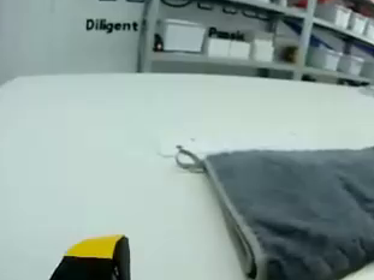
For the surface at [81, 86] versus the little loop tag at [188, 159], the deeper object is the surface at [81, 86].
The distance from the camera to the towel at [326, 207] is 21 cm.
The surface at [293, 42] sits 284 cm from the camera.
The estimated depth of the surface at [329, 104] from the camera is 72 cm.
The direct distance between the towel at [326, 207] and the little loop tag at [188, 159] works out to 19 cm.
Of the two, the surface at [259, 53] and the surface at [144, 68], the farther is the surface at [259, 53].
Compared with the surface at [80, 133], the surface at [254, 43] is farther from the lens by 204 cm.
The segment joining the surface at [144, 68] and the surface at [259, 53] has a length of 123 cm.
